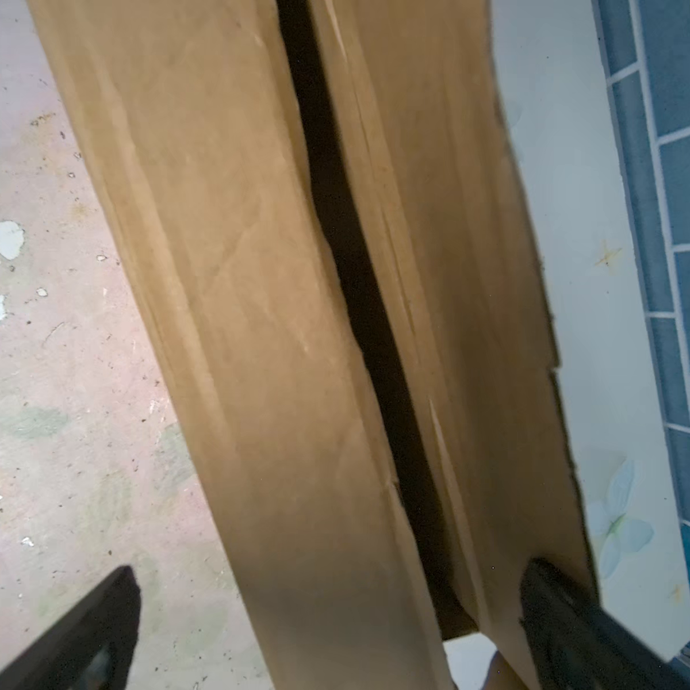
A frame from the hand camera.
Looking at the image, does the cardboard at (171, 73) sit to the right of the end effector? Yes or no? No.
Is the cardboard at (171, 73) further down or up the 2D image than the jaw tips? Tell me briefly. The cardboard at (171, 73) is further up in the 2D image.
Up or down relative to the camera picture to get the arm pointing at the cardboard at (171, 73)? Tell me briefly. Up, as the camera sees it.
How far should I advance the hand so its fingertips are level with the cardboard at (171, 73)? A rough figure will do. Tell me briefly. I'd say 35 mm.
